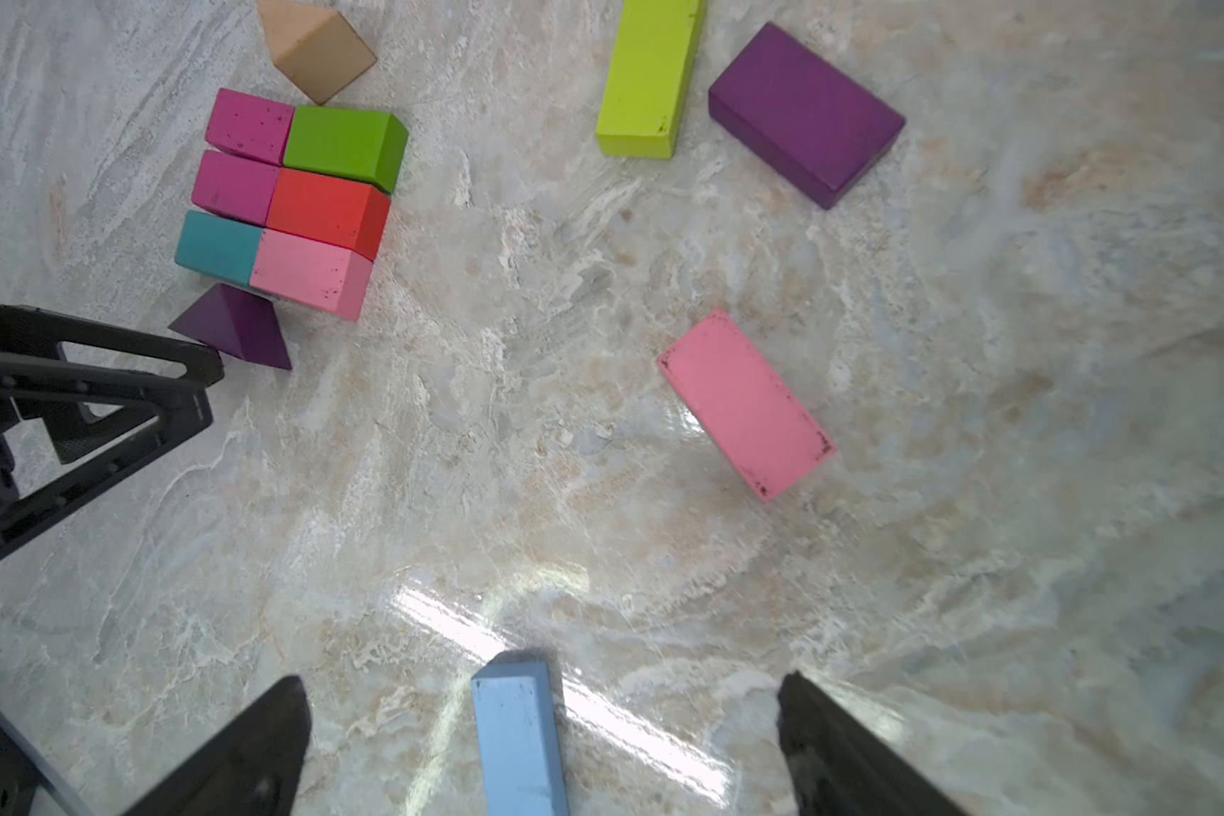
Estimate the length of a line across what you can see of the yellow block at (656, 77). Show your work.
True size ≈ 3.1 cm
Endpoints: (610, 68), (686, 84)
Size in the image = √((686 - 610)² + (84 - 68)²) = 78 px
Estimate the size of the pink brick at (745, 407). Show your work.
True size ≈ 6.0 cm
Endpoints: (687, 334), (801, 477)
Size in the image = √((801 - 687)² + (477 - 334)²) = 183 px
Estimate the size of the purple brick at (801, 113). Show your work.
True size ≈ 6.1 cm
Endpoints: (734, 59), (869, 167)
Size in the image = √((869 - 734)² + (167 - 59)²) = 173 px
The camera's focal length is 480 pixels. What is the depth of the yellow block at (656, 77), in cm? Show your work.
Depth = focal length · true size / size in the image = 480 · 3.1 / 78 = 19.1 cm
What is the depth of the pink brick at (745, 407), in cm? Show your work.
Depth = focal length · true size / size in the image = 480 · 6.0 / 183 = 15.7 cm
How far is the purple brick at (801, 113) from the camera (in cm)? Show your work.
Depth = focal length · true size / size in the image = 480 · 6.1 / 173 = 16.9 cm
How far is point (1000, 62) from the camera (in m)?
0.161
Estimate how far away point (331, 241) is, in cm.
22.9
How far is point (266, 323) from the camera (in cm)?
24.7
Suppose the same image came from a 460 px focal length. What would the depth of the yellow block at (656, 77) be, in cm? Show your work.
Depth = focal length · true size / size in the image = 460 · 3.1 / 78 = 18.3 cm
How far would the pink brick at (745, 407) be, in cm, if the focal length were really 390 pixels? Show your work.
Depth = focal length · true size / size in the image = 390 · 6.0 / 183 = 12.8 cm
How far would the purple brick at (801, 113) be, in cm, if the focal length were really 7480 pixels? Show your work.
Depth = focal length · true size / size in the image = 7480 · 6.1 / 173 = 263.7 cm
